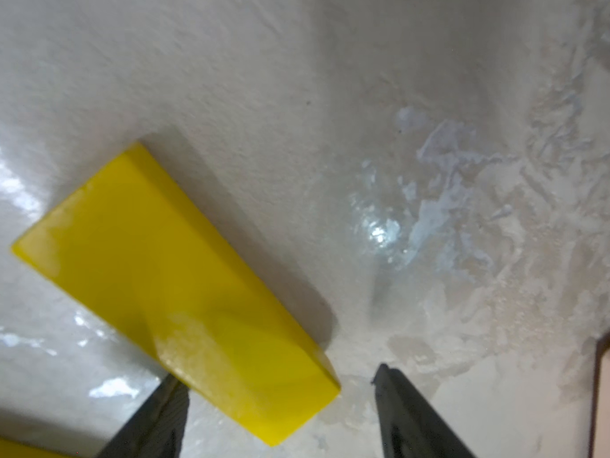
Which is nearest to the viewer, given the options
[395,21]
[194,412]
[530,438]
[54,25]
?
[54,25]

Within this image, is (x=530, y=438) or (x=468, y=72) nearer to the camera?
(x=468, y=72)

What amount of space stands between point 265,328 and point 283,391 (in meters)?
0.023

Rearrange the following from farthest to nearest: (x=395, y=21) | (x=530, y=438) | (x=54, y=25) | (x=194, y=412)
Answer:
(x=530, y=438)
(x=194, y=412)
(x=395, y=21)
(x=54, y=25)

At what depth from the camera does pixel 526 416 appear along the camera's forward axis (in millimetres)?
177

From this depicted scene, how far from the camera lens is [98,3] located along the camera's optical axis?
0.191 feet

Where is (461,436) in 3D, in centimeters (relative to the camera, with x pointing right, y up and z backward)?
(8.1, -10.1, -16.3)

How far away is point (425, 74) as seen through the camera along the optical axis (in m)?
0.086

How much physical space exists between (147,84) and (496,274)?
139 mm

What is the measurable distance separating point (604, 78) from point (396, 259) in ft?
0.313

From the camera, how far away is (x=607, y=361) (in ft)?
0.544

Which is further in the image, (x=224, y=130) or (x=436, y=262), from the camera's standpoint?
(x=436, y=262)

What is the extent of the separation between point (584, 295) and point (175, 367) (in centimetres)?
18.6

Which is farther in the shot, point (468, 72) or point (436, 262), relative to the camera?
point (436, 262)

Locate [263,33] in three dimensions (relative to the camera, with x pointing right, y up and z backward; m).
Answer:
(-0.010, 0.044, -0.070)

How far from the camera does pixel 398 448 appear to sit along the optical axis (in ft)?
0.271

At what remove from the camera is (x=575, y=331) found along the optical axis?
0.532 ft

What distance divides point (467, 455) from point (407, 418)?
0.045 ft

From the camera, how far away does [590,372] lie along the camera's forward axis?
0.182m

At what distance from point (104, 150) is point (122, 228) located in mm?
21

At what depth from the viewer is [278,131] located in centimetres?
7.9

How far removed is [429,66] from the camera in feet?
0.283

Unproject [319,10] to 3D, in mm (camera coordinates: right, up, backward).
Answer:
(3, 51, -72)
